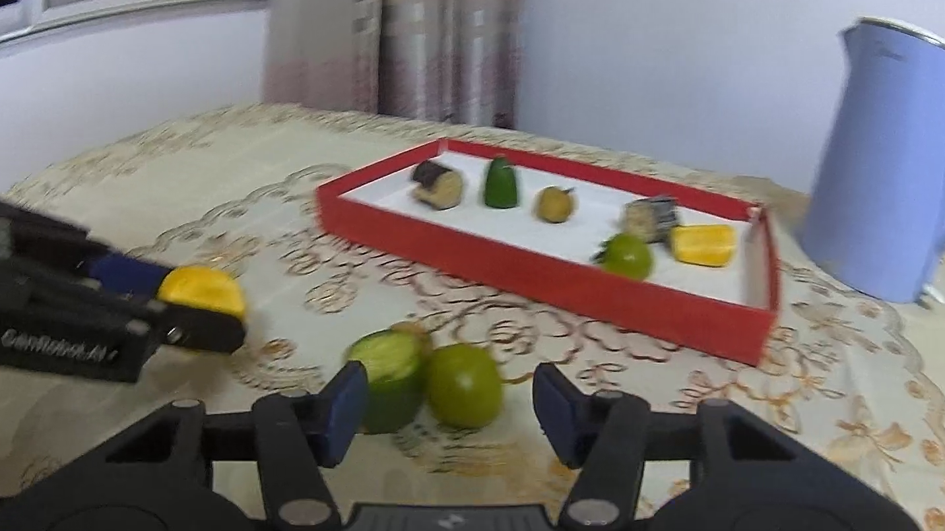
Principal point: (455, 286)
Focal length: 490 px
From the gripper camera's point of view, where exactly is the blue kettle? Please answer with x, y, z in cm using the axes x right, y down, z forward. 34.6, -0.9, 30.0
